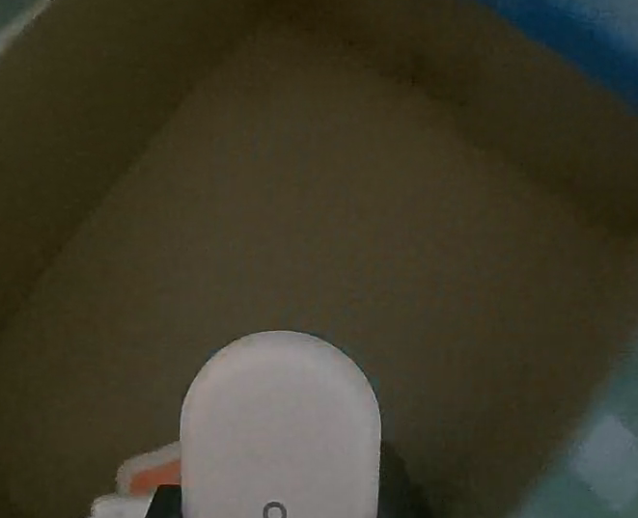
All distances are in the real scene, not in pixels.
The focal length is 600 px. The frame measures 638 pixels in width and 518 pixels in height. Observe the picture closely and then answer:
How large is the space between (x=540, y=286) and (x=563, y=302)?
0.53 inches

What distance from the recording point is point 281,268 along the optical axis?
272mm

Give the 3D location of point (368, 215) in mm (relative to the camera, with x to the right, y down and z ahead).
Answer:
(23, -21, 275)

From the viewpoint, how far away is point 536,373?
24.0cm

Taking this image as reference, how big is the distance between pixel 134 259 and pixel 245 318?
2.60 inches

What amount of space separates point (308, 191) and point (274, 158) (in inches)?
0.98

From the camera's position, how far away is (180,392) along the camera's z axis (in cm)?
26.2

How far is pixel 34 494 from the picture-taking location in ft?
0.840

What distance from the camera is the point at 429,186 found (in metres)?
0.276

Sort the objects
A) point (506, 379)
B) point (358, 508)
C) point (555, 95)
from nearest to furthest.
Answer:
point (358, 508), point (555, 95), point (506, 379)

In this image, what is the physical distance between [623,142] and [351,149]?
0.435 ft

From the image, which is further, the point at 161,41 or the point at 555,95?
the point at 161,41

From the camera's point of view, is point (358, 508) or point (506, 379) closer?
point (358, 508)

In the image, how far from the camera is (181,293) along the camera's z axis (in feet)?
0.901

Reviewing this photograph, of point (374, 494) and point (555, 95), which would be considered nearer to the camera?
point (374, 494)

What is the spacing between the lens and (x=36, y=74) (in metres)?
0.206

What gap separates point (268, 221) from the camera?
0.279m

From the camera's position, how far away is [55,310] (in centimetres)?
28.0

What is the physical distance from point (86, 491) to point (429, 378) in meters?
0.176

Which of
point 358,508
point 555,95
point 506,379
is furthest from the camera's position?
point 506,379

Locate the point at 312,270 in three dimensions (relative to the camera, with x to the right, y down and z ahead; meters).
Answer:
(-0.003, 0.005, 0.270)

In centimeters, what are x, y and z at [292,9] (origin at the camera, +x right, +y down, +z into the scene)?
(-1.2, -13.6, 29.5)

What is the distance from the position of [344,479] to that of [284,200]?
19.7cm
